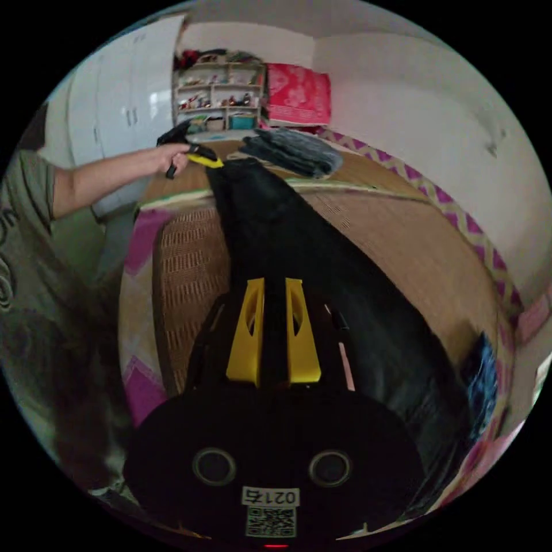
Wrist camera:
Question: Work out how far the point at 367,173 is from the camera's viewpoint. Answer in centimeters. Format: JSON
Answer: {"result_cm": 97.5}

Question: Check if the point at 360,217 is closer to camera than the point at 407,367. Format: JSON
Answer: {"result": false}

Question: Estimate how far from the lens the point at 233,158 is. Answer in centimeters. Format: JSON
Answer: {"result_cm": 61.9}

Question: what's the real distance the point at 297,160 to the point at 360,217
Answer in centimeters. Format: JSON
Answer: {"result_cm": 33.5}

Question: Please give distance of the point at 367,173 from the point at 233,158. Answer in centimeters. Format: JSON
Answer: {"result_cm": 100.4}

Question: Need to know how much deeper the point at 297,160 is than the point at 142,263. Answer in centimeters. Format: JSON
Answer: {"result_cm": 25.0}

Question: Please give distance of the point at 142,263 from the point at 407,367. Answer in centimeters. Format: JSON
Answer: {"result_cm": 57.7}

